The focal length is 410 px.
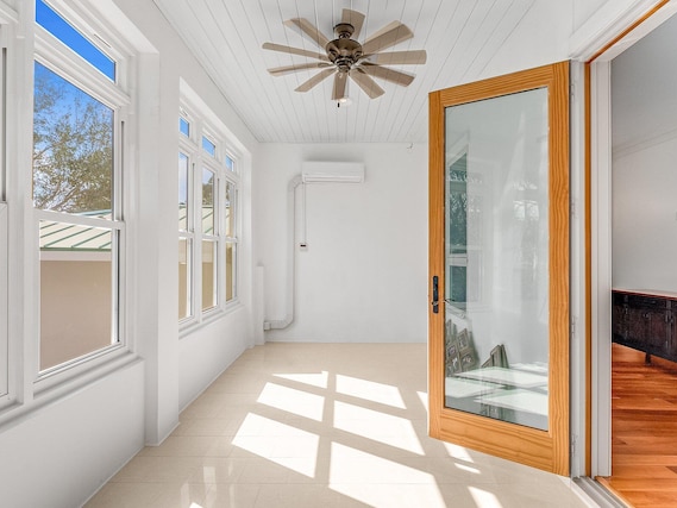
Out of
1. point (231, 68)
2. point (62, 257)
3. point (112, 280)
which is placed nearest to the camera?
point (62, 257)

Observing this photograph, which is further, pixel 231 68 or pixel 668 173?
pixel 668 173

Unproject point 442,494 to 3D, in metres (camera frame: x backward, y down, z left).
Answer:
(-2.16, 1.26, -0.54)

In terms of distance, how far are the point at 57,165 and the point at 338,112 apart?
315 cm

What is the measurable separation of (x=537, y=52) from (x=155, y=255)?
9.15 feet

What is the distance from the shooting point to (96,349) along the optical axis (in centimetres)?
244

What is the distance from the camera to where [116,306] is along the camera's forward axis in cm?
262

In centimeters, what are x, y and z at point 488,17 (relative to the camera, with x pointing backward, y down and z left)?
(-278, -160, -102)

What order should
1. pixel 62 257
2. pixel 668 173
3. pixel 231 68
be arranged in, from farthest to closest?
1. pixel 668 173
2. pixel 231 68
3. pixel 62 257

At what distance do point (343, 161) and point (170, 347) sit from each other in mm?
3839

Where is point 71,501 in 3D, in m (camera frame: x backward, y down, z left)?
(-2.00, 1.17, 1.26)

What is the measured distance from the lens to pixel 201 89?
3.57m

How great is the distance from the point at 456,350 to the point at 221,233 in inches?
117

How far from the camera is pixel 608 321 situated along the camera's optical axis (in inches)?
88.8

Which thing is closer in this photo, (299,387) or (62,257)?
(62,257)

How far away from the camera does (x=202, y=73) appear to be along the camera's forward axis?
359 centimetres

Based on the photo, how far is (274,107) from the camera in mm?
4525

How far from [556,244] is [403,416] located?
5.71 feet

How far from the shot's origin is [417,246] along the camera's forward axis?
598cm

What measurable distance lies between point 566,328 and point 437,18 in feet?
7.14

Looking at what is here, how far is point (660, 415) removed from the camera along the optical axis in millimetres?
3096

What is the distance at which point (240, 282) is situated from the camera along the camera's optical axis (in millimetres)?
5487

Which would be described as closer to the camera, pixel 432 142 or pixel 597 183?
pixel 597 183
